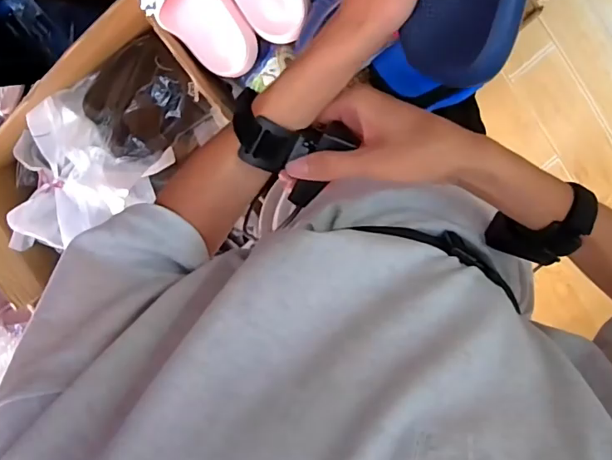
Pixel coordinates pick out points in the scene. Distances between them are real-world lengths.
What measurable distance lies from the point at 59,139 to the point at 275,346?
66.3 cm

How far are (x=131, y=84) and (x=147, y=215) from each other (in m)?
0.479

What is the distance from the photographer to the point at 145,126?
769 mm

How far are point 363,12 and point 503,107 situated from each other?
4.292 feet

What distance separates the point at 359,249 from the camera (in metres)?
0.366

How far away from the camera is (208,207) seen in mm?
395

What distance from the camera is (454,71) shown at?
32.7cm

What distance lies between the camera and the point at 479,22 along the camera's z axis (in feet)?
0.994

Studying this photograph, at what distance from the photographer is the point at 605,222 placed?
0.358 m

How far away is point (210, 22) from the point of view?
629 millimetres

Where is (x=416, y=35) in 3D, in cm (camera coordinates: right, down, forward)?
(7.9, -13.8, 34.1)

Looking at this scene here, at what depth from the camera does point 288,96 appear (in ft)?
1.194

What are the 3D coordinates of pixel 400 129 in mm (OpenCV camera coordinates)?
(70, -74, 368)

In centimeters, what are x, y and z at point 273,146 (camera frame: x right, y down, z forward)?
(-2.4, -6.1, 36.9)

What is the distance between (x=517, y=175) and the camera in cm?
36.5

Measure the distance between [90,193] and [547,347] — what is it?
27.72 inches
